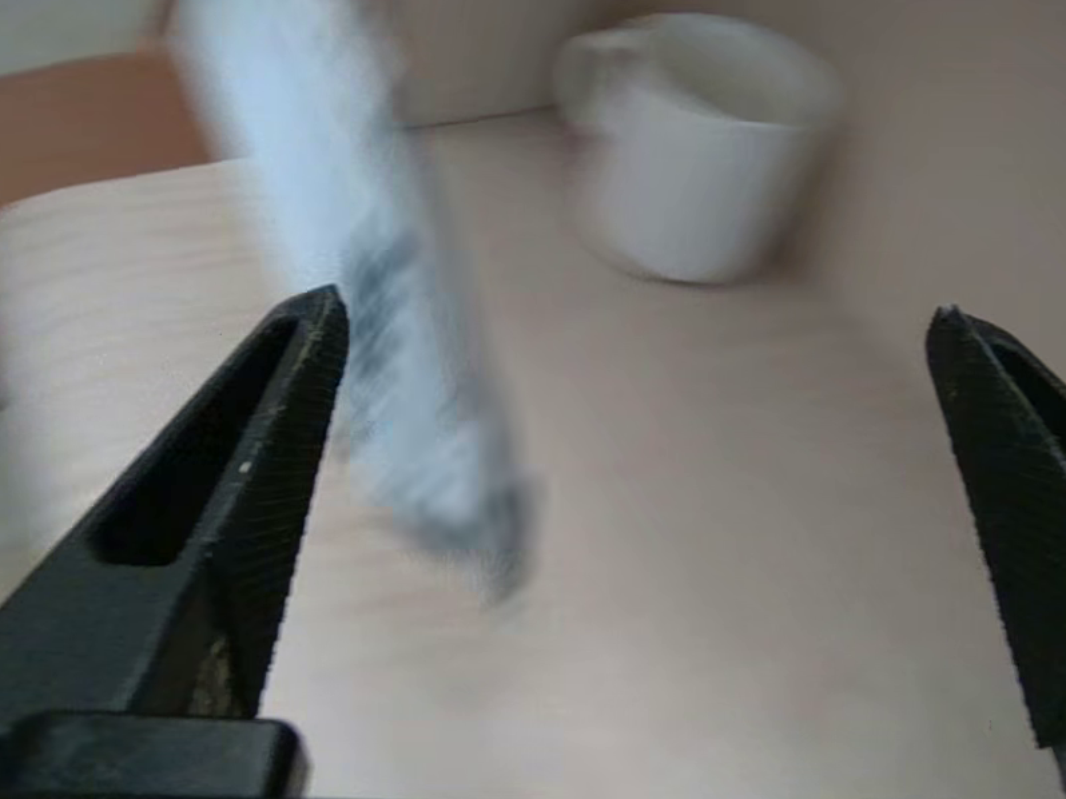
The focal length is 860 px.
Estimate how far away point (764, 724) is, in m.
0.27
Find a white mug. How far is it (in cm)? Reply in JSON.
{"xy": [704, 147], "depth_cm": 35.9}
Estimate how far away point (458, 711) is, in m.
0.26
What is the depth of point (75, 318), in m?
0.34
